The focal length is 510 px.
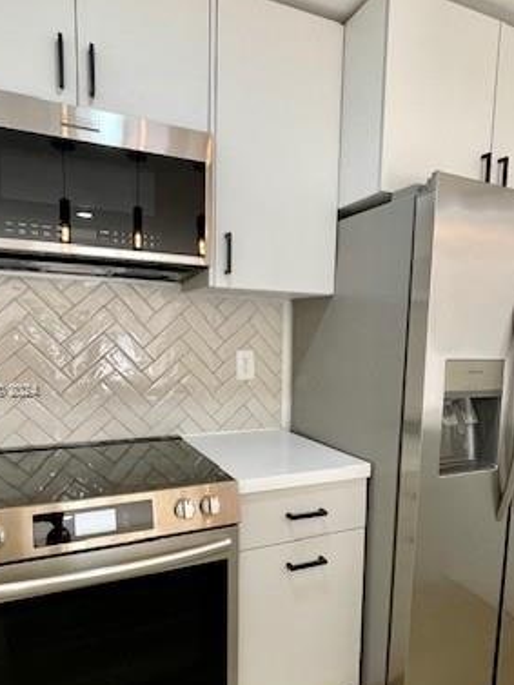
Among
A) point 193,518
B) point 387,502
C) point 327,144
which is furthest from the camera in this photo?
point 327,144

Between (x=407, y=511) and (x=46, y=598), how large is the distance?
3.30 feet

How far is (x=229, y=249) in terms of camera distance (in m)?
1.68

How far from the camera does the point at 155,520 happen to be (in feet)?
4.12

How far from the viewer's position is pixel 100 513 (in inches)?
47.1

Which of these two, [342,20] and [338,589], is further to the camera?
[342,20]

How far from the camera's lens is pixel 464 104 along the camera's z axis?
1.75 meters

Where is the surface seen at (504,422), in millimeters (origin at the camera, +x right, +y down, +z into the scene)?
(767, 255, 1537)

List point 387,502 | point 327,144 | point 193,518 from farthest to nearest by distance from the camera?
point 327,144 > point 387,502 > point 193,518

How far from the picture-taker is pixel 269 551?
148 cm

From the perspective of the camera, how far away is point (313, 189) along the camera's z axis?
1827 millimetres

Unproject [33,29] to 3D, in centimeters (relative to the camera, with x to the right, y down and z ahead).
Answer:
(-59, -82, 145)

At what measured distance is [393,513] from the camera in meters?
1.51

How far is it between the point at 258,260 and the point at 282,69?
63 centimetres

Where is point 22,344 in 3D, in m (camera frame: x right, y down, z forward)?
(-0.80, 0.02, 1.75)

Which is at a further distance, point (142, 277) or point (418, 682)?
point (142, 277)

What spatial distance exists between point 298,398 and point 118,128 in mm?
1192

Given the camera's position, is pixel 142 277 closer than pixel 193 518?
No

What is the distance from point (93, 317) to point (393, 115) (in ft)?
3.95

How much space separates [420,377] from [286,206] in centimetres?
76

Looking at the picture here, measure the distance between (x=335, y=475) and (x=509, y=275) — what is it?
802 mm

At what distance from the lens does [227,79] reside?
169cm

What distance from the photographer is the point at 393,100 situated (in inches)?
65.0
